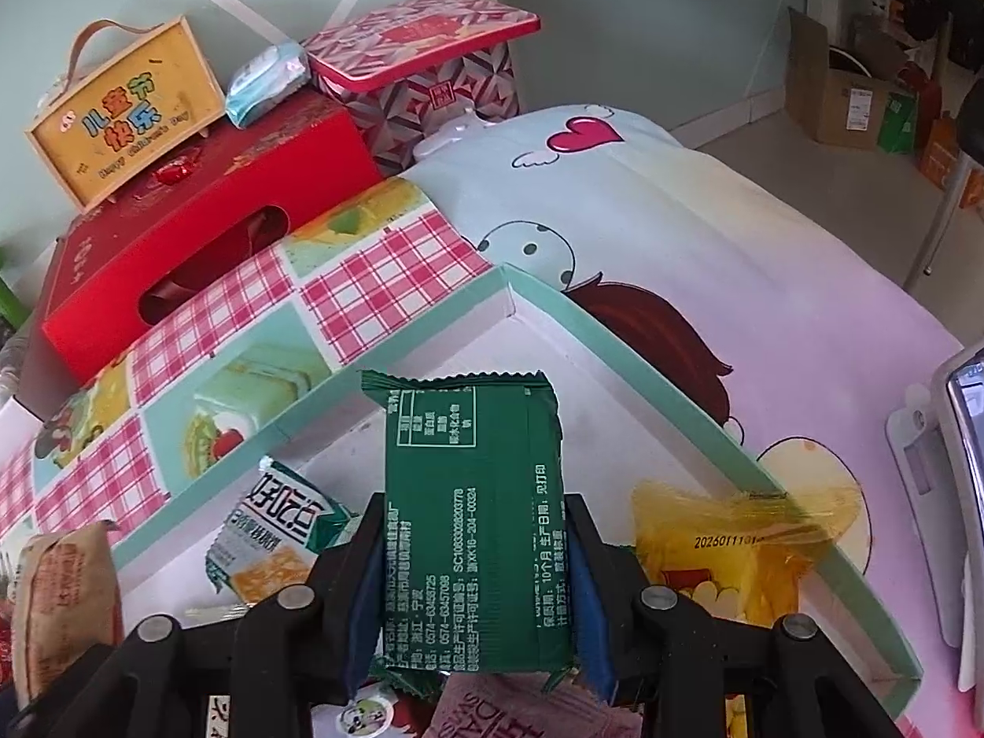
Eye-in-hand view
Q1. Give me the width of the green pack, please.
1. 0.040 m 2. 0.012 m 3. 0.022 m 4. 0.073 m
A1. 1. 0.040 m

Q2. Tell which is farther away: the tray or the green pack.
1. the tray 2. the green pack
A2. 1. the tray

